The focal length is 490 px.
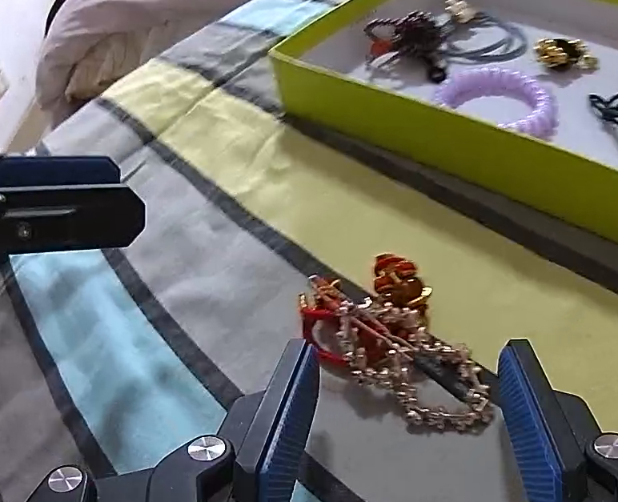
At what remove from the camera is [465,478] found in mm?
114

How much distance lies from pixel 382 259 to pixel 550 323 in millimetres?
56

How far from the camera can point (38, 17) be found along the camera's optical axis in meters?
1.502

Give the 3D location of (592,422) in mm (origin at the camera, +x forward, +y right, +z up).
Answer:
(79, 53, -34)

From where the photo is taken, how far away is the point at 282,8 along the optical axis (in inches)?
12.55

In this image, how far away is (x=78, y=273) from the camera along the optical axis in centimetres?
20.2

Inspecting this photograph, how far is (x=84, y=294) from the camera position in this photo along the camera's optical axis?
0.193m

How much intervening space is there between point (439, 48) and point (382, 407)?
180 mm

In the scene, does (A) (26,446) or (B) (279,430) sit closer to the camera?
(B) (279,430)

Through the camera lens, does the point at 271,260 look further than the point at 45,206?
Yes

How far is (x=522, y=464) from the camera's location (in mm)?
87

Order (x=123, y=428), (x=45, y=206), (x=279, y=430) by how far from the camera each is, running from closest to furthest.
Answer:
(x=279, y=430) < (x=45, y=206) < (x=123, y=428)

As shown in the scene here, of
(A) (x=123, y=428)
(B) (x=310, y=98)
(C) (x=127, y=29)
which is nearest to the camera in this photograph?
(A) (x=123, y=428)

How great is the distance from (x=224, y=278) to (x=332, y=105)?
8.5cm

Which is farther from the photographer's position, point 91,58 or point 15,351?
point 91,58

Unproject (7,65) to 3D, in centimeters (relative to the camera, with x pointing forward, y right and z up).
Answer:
(132.8, -103.1, 57.9)

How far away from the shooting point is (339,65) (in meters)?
0.244

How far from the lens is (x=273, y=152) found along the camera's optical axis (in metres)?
0.218

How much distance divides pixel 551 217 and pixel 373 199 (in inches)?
2.61

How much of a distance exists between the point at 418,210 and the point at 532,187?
4.2 cm

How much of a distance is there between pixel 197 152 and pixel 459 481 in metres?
0.185

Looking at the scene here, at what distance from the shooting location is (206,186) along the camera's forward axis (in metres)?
0.216

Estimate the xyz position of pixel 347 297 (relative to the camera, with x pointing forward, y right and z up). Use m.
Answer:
(0.161, 0.012, -0.015)
